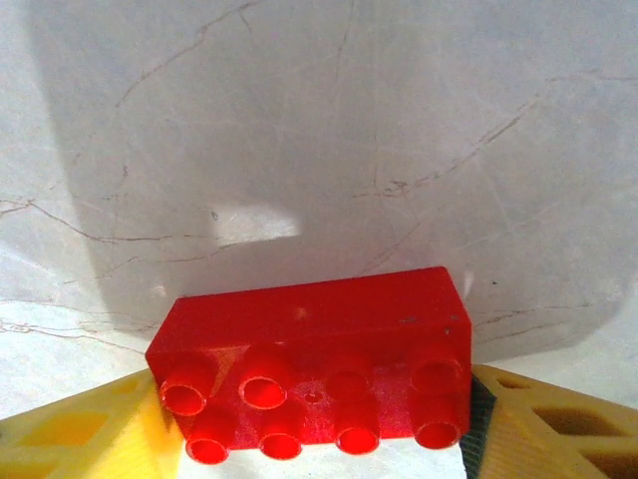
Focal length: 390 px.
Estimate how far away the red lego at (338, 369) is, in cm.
7.6
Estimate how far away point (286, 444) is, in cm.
8.6
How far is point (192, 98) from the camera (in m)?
0.07
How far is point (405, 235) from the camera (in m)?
0.08
